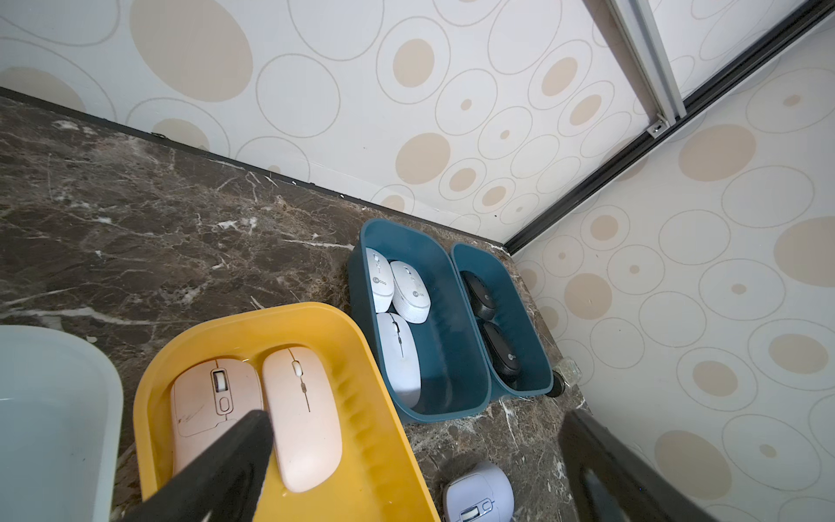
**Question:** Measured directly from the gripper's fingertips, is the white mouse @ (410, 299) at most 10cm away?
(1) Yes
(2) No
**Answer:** (2)

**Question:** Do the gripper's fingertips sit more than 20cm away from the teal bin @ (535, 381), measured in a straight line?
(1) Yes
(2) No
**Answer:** (1)

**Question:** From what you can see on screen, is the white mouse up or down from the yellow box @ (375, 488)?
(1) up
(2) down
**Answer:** (1)

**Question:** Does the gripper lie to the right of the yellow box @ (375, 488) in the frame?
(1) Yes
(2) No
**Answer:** (1)

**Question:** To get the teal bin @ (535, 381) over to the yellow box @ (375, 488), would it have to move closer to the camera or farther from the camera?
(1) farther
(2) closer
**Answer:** (2)

